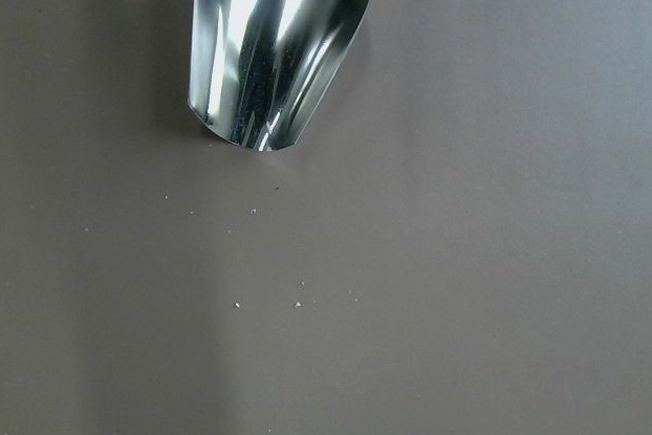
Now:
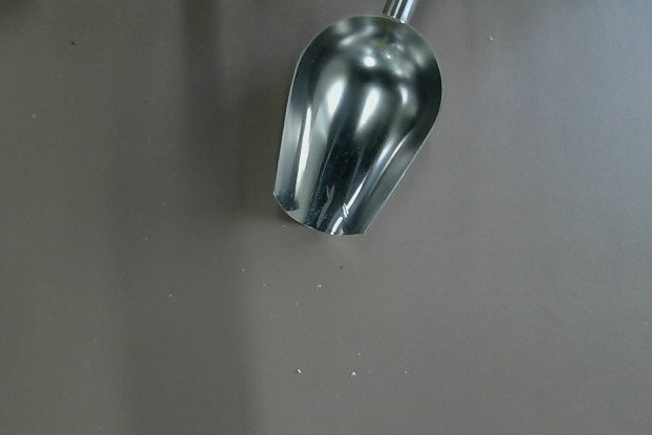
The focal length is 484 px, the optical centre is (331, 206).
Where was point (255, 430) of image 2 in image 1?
[193, 370]
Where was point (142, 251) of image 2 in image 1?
[50, 181]
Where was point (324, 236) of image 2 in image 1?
[254, 153]
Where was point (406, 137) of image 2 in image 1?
[335, 31]
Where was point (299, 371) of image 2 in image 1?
[237, 305]
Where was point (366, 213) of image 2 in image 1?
[295, 125]
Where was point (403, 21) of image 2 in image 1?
out of view
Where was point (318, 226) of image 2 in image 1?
[245, 143]
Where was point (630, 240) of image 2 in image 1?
[598, 142]
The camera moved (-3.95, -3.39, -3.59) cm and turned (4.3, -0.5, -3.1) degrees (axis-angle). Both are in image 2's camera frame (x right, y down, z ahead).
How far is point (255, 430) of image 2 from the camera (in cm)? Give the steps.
In image 1: (193, 370)
Lens distortion: small
Without the rotation = (193, 370) rotated by (-4.3, 0.5, 3.1) degrees = (184, 403)
Shift in x = 184 - 255 = -71 px
Pixels from centre = 184 - 331 = -147 px
Depth = (focal length * move right - pixels from centre * move ahead) / shift = (484 * (-3.95) - (-147) * (-3.59)) / (-71) = (-1911.8 - 527.73) / (-71) = -2439.53 / (-71) = 34.4 cm
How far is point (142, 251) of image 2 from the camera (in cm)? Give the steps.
In image 1: (50, 181)
Lens distortion: small
Without the rotation = (50, 181) rotated by (-4.3, 0.5, 3.1) degrees = (57, 202)
Shift in x = 57 - 142 = -85 px
Pixels from centre = 57 - 331 = -274 px
Depth = (focal length * move right - pixels from centre * move ahead) / shift = (484 * (-3.95) - (-274) * (-3.59)) / (-85) = (-1911.8 - 983.66) / (-85) = -2895.46 / (-85) = 34.1 cm
